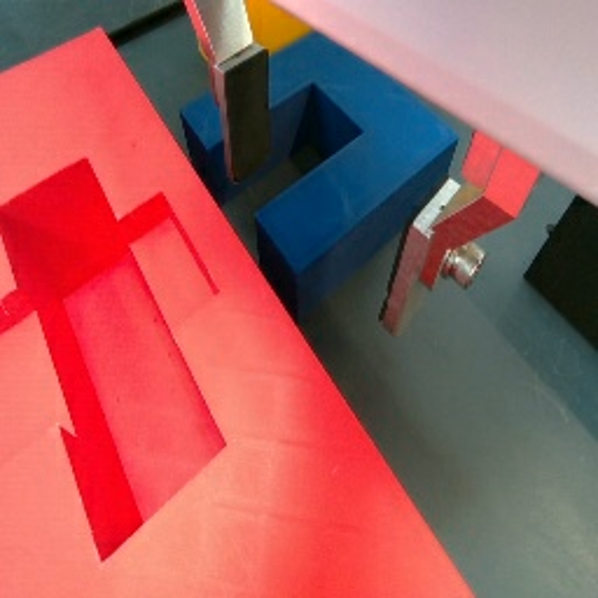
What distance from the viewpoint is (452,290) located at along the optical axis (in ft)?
0.57

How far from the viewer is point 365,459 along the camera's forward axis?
0.09m

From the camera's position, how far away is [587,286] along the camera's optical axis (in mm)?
153

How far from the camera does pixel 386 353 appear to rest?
0.16 m

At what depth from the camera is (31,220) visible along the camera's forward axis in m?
0.14

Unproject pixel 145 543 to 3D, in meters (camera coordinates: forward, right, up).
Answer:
(0.084, -0.034, -0.042)

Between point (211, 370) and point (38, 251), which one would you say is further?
point (38, 251)

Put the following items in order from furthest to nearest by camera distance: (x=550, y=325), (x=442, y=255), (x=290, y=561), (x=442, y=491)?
1. (x=550, y=325)
2. (x=442, y=491)
3. (x=442, y=255)
4. (x=290, y=561)

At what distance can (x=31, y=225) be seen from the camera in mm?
140

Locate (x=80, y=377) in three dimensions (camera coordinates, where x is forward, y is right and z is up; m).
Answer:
(0.137, -0.080, -0.021)

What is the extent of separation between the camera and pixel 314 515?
0.09 metres

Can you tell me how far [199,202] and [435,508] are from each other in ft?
0.40

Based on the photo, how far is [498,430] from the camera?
0.15 m

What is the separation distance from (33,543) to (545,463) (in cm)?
16.9

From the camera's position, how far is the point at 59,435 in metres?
0.10

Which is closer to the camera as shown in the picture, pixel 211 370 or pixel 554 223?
pixel 211 370

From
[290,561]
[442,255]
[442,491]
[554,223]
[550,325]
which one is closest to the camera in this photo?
[290,561]

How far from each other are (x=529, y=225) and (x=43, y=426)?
0.22m

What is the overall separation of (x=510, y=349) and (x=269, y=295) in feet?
0.38

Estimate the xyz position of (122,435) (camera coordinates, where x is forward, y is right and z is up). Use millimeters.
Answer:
(141, -66, -39)

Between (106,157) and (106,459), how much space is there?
0.271 ft

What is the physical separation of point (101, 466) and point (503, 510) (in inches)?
5.57

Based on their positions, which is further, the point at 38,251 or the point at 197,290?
the point at 38,251
